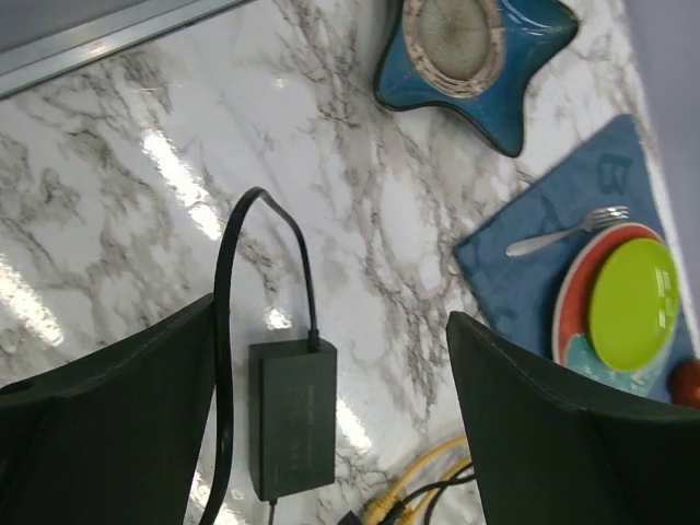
Am I to the right of the black power brick seen at (292, 374), meaning I should slide left? Return a boolean.
True
how far in front of the tool tip is the black power brick seen at (292, 374), along the approach
Tell me briefly.
Roughly 5.2 cm ahead of the tips.
